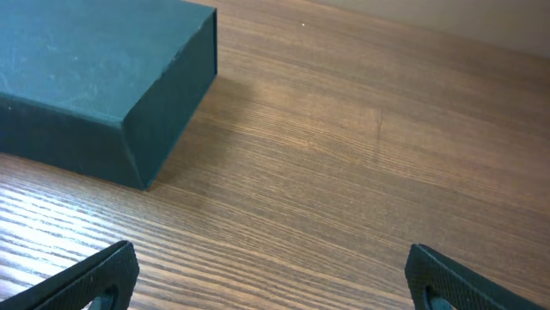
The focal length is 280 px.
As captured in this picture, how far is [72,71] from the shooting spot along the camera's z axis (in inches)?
7.84

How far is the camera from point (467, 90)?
412 mm

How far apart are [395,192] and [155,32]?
268mm

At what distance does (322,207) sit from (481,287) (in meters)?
0.19

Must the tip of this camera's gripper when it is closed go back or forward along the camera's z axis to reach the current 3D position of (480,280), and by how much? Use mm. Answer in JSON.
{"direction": "back", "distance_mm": 27}

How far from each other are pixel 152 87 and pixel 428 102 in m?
0.35

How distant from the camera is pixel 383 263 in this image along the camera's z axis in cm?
22.6

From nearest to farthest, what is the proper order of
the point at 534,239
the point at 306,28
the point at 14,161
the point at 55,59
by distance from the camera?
the point at 55,59 → the point at 14,161 → the point at 534,239 → the point at 306,28

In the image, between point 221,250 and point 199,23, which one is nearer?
point 221,250

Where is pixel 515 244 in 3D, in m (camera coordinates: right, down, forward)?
(0.223, 0.083, 0.253)

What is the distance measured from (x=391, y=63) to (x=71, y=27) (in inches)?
16.10

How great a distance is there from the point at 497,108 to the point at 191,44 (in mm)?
421

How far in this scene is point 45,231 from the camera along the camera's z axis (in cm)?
20.5

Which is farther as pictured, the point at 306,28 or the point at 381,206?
the point at 306,28

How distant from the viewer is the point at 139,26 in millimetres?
245

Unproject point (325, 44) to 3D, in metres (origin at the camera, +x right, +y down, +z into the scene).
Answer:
(0.084, -0.173, 0.441)

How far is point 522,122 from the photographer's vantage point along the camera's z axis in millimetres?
379

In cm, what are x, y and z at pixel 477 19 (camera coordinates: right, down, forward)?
(37.6, -24.6, 50.6)

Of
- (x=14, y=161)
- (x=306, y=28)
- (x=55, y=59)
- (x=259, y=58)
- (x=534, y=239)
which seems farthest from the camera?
(x=306, y=28)

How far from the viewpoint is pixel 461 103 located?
388 mm

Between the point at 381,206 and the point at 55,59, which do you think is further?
the point at 381,206

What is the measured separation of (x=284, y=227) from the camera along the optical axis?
0.23m

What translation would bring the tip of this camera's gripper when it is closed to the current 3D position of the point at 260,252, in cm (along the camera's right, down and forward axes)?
(-0.9, 4.2, 12.3)

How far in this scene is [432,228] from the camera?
0.25 metres

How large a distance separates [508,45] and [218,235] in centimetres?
64.1

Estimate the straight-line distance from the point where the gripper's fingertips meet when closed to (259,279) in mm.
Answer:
125

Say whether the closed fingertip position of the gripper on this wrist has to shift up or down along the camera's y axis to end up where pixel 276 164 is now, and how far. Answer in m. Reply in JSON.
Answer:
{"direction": "up", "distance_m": 0.025}
